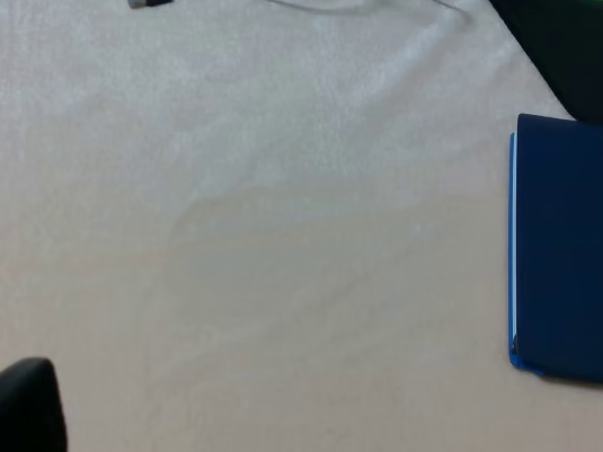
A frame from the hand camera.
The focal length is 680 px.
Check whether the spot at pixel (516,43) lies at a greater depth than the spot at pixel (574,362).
Yes.
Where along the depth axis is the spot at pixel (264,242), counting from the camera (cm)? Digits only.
39.4
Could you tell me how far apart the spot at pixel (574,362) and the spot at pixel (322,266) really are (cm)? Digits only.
14.0
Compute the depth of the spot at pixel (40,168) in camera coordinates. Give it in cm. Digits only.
42.0
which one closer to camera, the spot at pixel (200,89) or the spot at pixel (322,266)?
spot at pixel (322,266)
